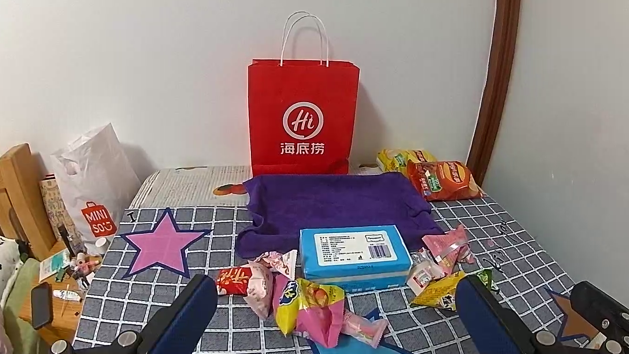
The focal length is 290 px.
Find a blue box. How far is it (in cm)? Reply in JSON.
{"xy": [358, 259], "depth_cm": 39.3}
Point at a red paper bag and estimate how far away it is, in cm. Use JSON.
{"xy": [301, 102], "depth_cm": 55.7}
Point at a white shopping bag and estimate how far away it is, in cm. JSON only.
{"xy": [98, 182], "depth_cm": 48.1}
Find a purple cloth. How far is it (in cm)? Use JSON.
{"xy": [286, 205], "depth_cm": 58.1}
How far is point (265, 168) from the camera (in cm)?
63.0
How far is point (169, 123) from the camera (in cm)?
61.1
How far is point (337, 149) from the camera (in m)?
0.64
